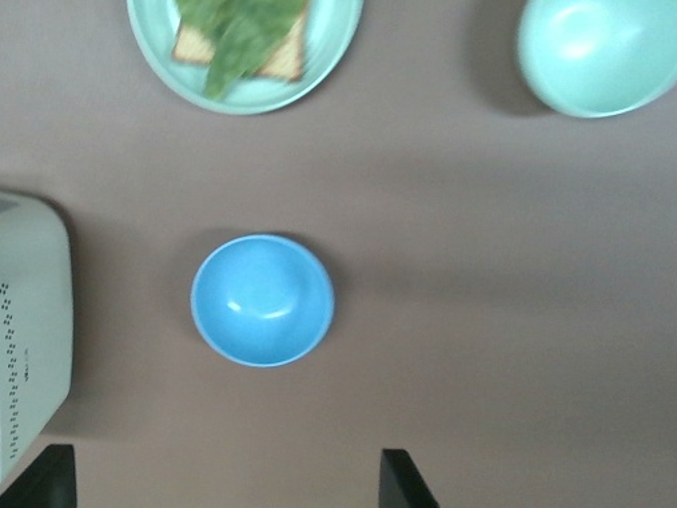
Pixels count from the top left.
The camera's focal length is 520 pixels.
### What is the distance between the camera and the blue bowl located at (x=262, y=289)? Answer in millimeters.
~546 millimeters.

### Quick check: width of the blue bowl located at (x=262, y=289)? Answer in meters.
~0.139 meters.

